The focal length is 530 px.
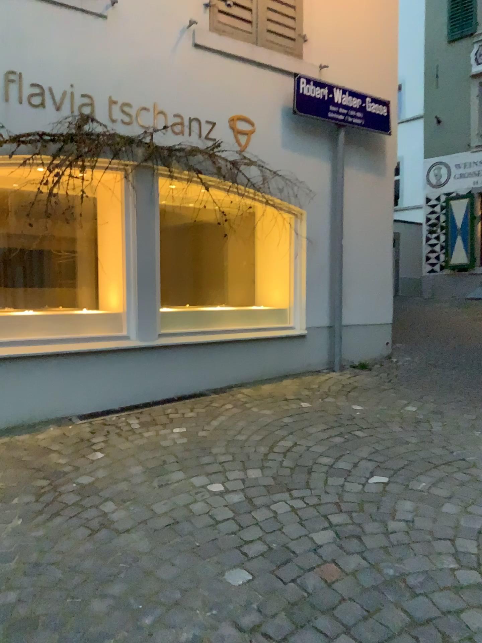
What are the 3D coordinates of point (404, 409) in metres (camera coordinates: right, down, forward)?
(1.18, 0.68, 3.82)

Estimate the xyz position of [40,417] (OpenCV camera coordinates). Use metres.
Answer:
(-1.38, 0.71, 3.67)

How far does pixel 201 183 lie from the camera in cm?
419

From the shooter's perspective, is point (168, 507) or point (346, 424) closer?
point (168, 507)

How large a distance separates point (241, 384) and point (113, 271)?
1.42 meters

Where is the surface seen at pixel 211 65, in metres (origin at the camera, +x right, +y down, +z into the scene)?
(-0.24, -2.03, 4.35)

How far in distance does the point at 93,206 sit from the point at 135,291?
0.71m

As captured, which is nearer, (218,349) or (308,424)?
(308,424)

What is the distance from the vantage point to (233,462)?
2969 millimetres

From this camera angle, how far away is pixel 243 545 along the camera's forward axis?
218cm

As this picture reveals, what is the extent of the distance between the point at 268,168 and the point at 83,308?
79.5 inches

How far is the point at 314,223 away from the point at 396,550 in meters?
3.39

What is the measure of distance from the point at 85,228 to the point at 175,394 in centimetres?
145

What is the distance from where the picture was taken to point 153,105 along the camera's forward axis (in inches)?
159

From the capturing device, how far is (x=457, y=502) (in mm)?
2439

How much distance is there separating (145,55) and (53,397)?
261 cm

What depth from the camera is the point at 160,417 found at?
12.1ft

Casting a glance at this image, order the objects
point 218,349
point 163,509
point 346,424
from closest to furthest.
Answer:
point 163,509 → point 346,424 → point 218,349

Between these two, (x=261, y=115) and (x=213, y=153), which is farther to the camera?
(x=261, y=115)

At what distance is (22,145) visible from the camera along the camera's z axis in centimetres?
336

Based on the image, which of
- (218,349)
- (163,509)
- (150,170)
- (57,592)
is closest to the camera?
(57,592)

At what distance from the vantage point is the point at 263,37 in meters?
4.63

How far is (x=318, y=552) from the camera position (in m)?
2.11
